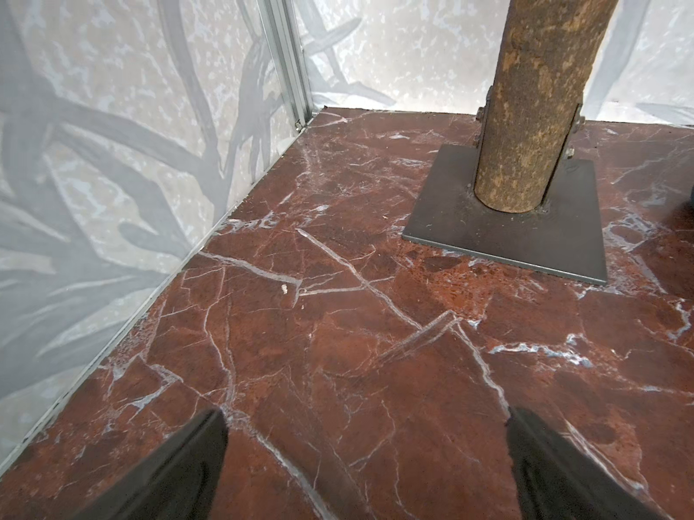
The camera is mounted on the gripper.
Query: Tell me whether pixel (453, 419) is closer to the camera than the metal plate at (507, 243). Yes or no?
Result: Yes.
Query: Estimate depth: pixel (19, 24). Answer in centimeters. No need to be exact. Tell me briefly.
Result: Measured from the camera, pixel (19, 24) is 20 centimeters away.
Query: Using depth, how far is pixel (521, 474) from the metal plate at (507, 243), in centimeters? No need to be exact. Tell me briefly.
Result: Between pixel (521, 474) and the metal plate at (507, 243), the distance is 17 centimeters.
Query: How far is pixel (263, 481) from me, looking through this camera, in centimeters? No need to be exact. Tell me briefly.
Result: Relative to the camera, pixel (263, 481) sits at a depth of 15 centimeters.
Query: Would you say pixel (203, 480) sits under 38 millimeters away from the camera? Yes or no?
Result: No.
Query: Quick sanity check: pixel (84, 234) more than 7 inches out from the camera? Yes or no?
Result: Yes.
